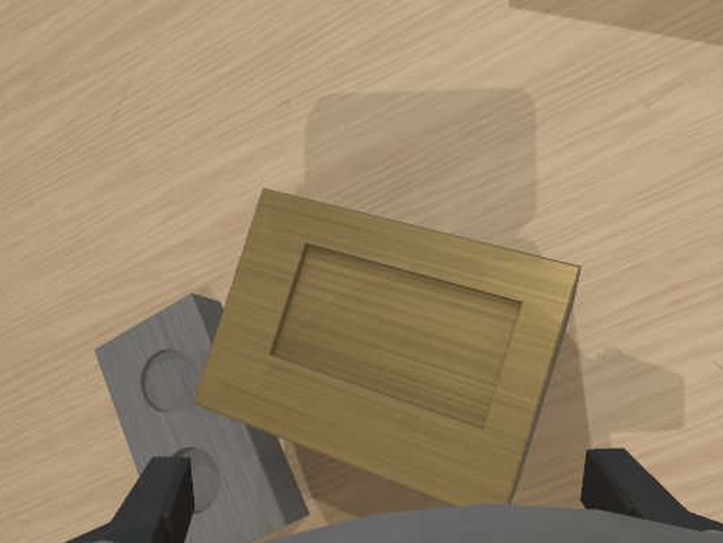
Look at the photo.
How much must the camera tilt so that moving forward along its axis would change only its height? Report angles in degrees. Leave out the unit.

19

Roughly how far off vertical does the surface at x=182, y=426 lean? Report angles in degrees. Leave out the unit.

90

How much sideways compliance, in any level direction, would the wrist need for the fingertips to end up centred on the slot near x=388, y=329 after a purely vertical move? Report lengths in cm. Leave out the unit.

3

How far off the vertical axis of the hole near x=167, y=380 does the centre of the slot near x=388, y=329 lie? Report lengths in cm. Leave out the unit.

9

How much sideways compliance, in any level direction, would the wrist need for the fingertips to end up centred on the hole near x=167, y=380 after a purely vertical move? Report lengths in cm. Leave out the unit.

10

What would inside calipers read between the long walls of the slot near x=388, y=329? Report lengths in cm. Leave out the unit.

3

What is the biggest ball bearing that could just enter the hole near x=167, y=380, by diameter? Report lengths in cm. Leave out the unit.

2

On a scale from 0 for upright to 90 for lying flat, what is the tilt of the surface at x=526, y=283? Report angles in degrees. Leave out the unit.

90

